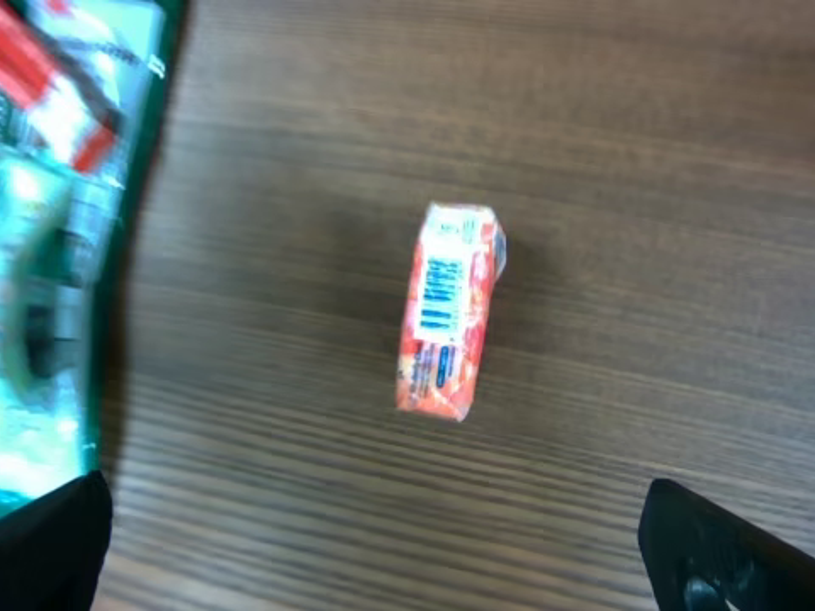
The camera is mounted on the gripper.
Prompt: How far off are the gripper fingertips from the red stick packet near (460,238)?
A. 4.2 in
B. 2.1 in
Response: A.

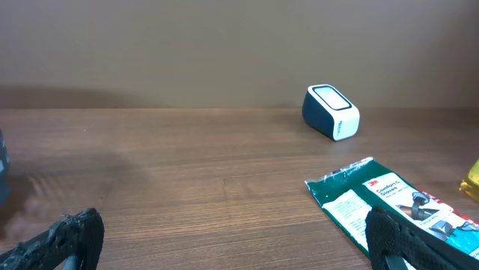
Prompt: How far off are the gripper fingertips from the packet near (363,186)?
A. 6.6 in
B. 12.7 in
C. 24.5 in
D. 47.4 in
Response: B.

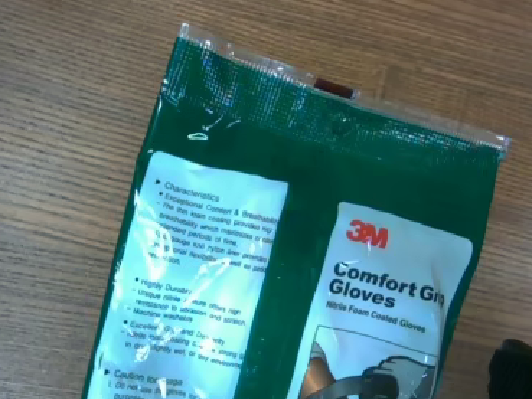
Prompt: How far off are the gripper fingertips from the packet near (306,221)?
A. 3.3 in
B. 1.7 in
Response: A.

